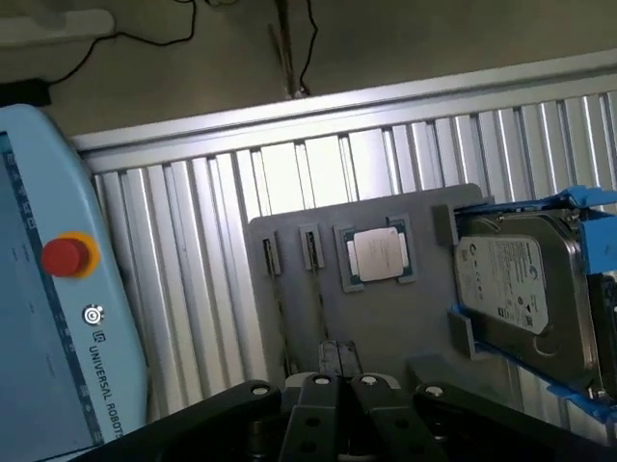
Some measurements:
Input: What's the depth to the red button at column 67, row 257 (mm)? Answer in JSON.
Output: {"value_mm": 277}
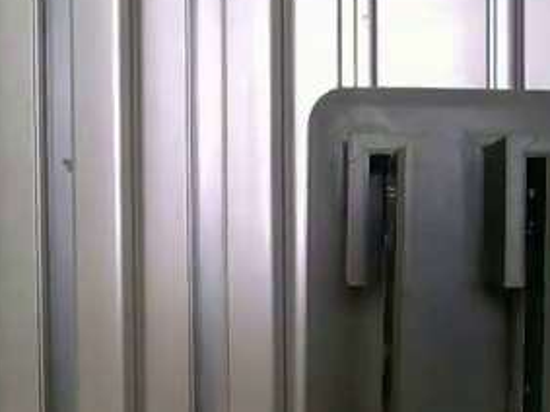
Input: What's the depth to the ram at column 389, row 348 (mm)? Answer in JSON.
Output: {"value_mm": 191}
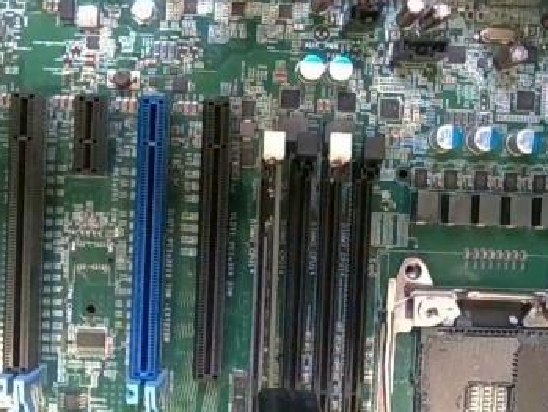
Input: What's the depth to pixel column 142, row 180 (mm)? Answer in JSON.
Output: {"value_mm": 198}
